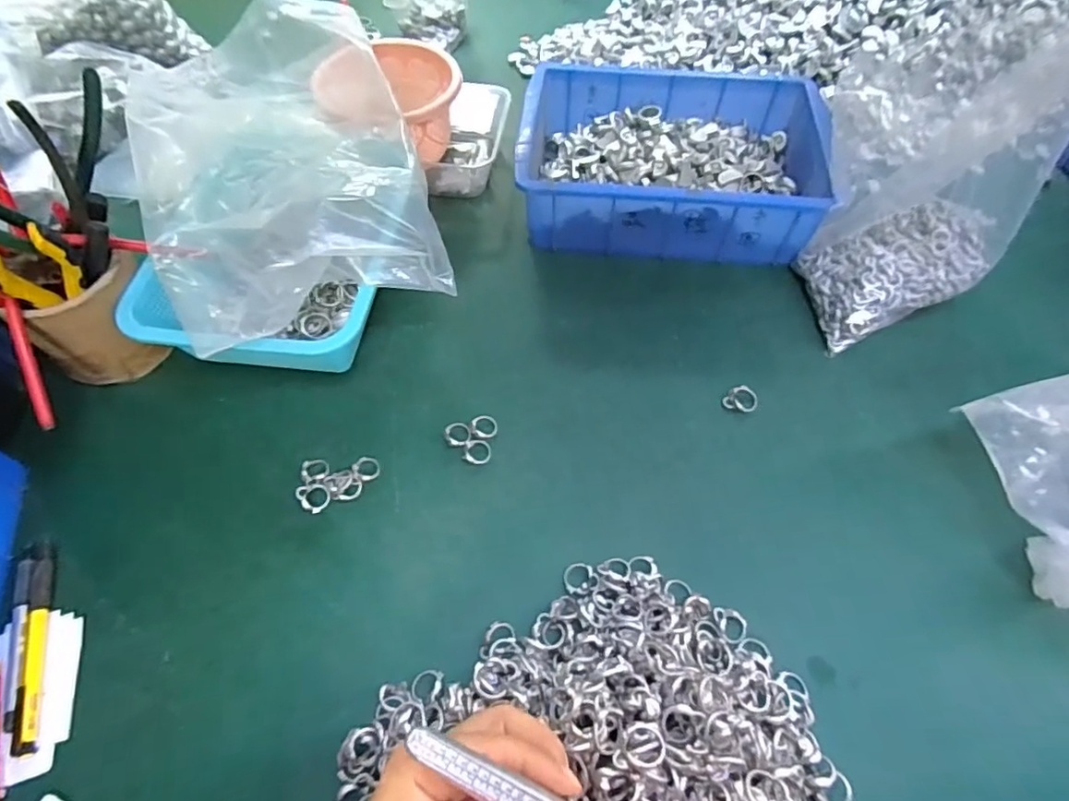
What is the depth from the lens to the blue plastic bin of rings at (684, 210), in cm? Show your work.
Opposite edges: (514, 157), (831, 177)
Physical size across the view ≈ 32.8 cm
Apparent size = √((831 - 514)² + (177 - 157)²) = 318 px
Focal length ≈ 550 px
Distance = focal length · physical size / apparent size = 550 · 32.8 / 318 = 56.7 cm
